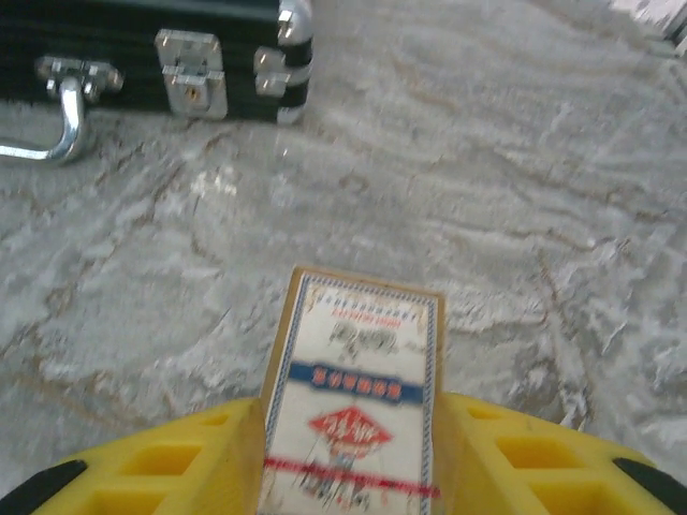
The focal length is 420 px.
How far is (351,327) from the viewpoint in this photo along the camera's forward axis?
14.9cm

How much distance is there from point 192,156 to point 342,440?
0.153m

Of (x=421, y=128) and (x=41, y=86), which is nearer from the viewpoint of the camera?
(x=41, y=86)

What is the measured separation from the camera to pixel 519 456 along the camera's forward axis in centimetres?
7.3

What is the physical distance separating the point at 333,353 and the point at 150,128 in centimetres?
15.5

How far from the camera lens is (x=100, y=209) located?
0.183 metres

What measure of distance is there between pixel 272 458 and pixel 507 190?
0.176 m

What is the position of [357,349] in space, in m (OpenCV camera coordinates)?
(0.004, 0.031, 0.144)

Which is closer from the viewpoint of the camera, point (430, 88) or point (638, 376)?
point (638, 376)

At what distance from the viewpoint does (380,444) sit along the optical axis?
128 mm

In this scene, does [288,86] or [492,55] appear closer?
[288,86]

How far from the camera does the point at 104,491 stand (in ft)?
0.191

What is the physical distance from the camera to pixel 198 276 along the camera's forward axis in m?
0.172

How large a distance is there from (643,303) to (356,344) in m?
0.145

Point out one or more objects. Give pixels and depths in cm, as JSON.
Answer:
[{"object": "black case", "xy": [141, 44], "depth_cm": 17.7}, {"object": "small printed box", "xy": [365, 376], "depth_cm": 14.0}]

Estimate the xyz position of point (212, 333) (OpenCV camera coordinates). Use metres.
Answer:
(-0.051, 0.029, 0.159)

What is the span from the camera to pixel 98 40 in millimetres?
175

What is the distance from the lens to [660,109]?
0.951 ft
